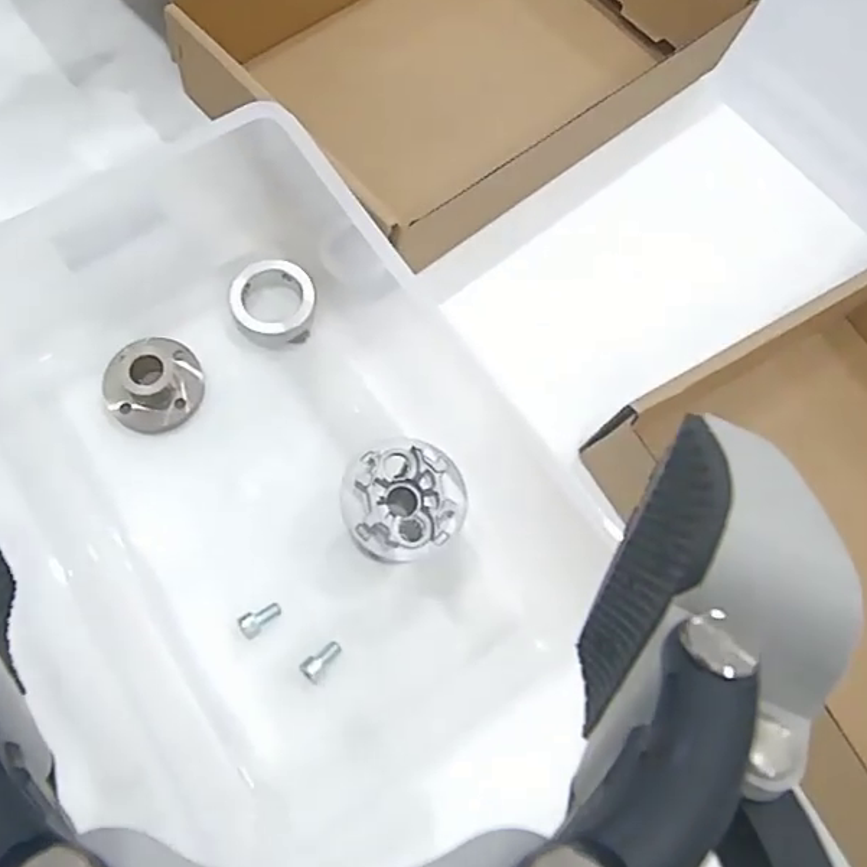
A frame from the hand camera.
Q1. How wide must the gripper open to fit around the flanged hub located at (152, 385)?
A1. I'd put it at 5.5 cm.

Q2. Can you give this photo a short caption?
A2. Metal parts in a white plastic bin

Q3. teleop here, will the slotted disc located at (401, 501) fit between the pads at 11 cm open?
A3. Yes

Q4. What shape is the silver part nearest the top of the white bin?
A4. A ring

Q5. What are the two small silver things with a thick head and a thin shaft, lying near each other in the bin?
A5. Screws

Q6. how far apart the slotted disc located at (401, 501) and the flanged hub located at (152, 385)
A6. Around 14.5 cm.

